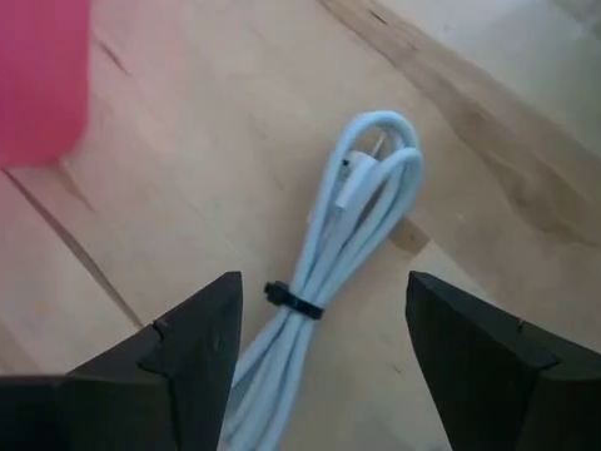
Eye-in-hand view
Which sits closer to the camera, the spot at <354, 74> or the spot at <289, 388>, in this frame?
spot at <289, 388>
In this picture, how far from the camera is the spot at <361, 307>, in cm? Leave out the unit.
12.9
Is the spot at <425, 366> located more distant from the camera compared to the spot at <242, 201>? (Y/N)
N.
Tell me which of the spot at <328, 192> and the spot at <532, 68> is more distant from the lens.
spot at <532, 68>
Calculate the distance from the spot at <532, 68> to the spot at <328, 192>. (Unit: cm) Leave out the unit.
8.4
